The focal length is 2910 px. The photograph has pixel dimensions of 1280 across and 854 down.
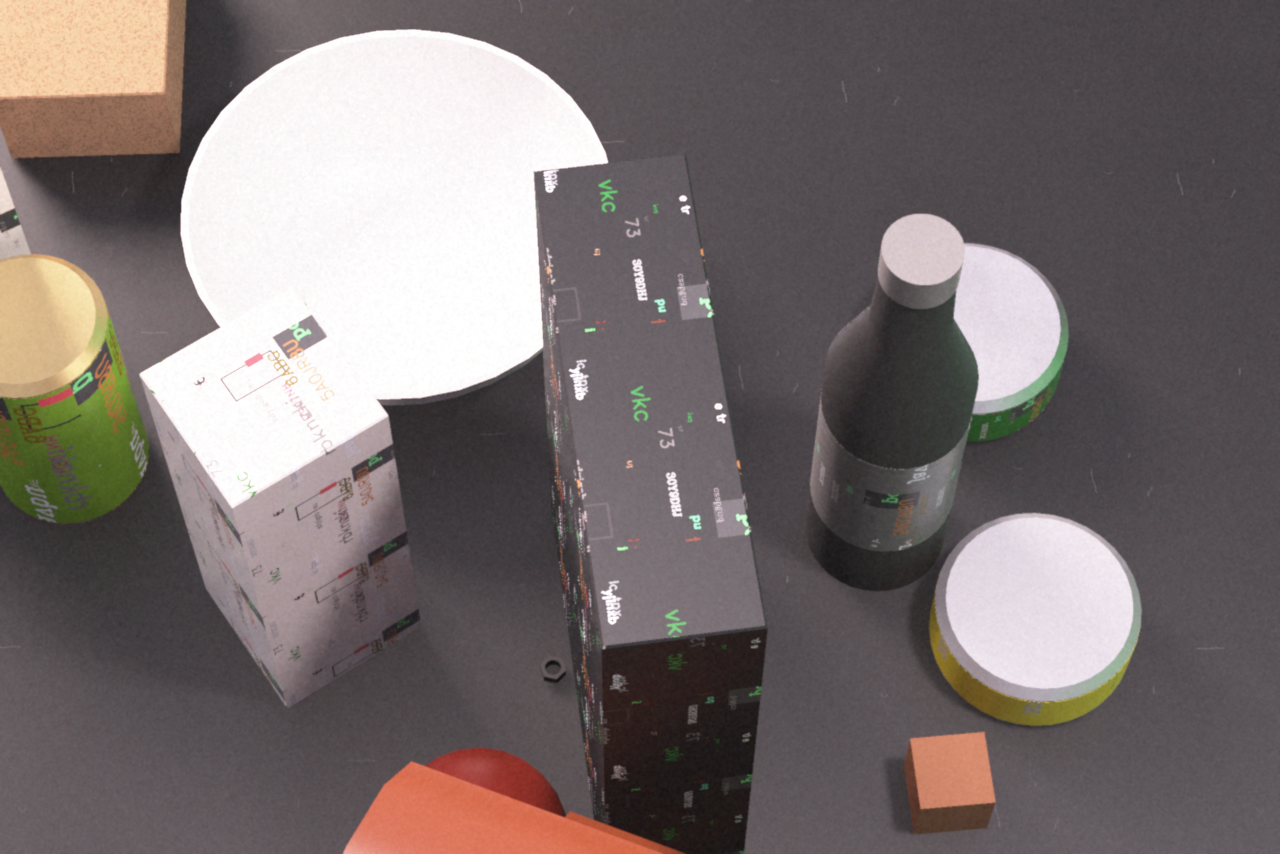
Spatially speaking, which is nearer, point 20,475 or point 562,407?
point 562,407

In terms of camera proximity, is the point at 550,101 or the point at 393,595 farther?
the point at 550,101

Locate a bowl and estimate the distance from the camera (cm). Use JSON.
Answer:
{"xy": [388, 204], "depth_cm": 131.9}

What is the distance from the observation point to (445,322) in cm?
129.1

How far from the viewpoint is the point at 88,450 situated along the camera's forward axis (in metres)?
1.196

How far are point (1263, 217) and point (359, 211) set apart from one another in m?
0.411

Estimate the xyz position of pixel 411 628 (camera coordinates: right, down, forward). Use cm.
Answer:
(-9.6, 8.5, 122.2)

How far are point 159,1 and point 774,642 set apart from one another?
0.405 metres

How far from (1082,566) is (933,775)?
11.1 centimetres

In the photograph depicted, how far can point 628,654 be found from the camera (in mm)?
935

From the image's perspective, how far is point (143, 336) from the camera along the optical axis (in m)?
1.292

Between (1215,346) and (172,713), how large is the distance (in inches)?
19.03

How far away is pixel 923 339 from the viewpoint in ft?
3.518

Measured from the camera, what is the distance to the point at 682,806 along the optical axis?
106.7 centimetres

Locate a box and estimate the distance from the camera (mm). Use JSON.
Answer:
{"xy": [288, 493], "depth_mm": 1058}

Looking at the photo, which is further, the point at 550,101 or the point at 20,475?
the point at 550,101

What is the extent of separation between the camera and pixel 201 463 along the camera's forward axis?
1.049m

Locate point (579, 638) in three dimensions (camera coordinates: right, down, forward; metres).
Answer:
(-0.023, 0.080, 1.105)

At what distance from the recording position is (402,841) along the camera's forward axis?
0.696 meters
